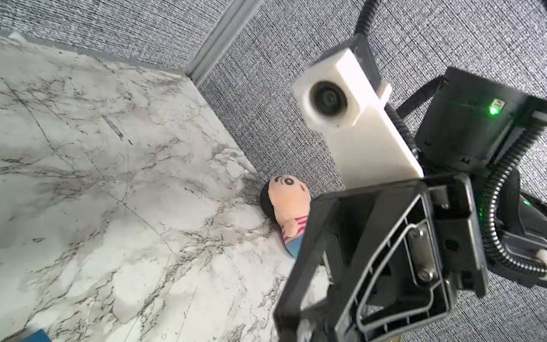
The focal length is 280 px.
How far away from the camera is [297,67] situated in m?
0.696

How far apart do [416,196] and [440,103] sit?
0.101 meters

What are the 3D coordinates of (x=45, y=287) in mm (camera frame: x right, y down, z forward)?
(-209, 101, 280)

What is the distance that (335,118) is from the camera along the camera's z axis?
15.2 cm

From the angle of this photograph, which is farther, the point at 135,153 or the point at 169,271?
the point at 135,153

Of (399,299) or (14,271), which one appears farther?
(14,271)

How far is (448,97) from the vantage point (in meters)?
0.196

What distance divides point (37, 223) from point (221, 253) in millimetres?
226

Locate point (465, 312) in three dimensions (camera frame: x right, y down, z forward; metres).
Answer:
(0.446, 0.306, 0.604)

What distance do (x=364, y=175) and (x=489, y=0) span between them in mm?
584

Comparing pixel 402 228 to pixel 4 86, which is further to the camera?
pixel 4 86

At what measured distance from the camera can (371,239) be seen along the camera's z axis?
0.413 feet

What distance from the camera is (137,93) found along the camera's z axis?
55.7 cm

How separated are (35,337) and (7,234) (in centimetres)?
10.0

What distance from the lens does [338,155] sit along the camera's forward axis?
0.178 meters

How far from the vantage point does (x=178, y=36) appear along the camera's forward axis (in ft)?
2.245

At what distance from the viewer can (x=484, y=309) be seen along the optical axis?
586 millimetres

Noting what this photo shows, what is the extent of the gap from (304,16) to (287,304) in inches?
26.82

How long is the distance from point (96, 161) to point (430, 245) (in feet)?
1.360

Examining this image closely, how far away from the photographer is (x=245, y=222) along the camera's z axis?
548mm

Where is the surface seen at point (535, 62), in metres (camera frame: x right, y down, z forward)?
(0.497, -0.193, 0.503)

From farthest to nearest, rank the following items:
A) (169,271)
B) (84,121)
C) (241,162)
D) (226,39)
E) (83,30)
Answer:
(226,39)
(241,162)
(83,30)
(84,121)
(169,271)

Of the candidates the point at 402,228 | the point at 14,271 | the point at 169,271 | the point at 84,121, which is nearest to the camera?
the point at 402,228
